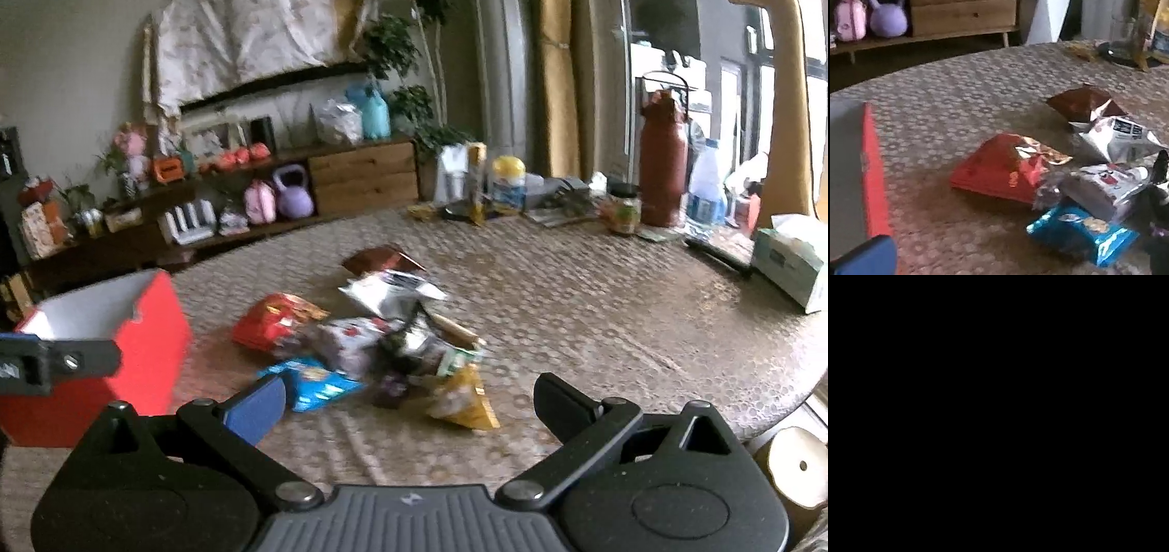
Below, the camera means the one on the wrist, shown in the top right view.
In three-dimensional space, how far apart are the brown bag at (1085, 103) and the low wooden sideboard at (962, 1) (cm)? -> 137.3 cm
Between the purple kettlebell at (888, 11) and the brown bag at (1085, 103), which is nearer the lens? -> the brown bag
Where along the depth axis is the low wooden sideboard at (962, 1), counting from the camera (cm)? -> 173.0 cm
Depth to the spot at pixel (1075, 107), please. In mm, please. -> 525 mm
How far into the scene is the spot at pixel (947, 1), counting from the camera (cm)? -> 170.9 cm
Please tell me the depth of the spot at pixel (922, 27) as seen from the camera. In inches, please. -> 69.0 in
